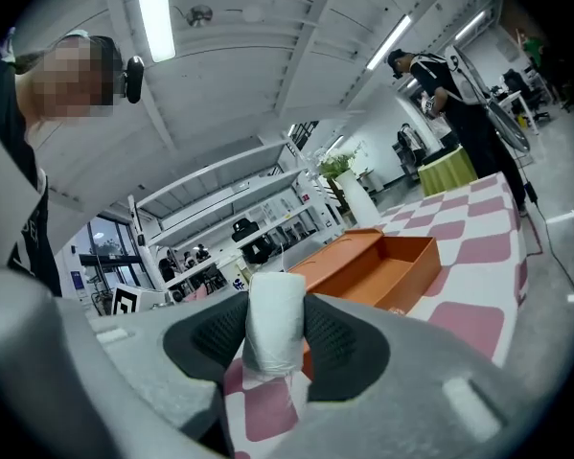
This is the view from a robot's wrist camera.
1. Would the point at x=404, y=177 be more than 26 feet from the camera in this shot?
no
2. Which is at a greater distance from the camera, the point at x=238, y=120 or the box at x=386, y=268?
point at x=238, y=120
3. Find the distance between the point at x=299, y=89 and the box at x=386, y=268. [feet] A rough figure will do.
10
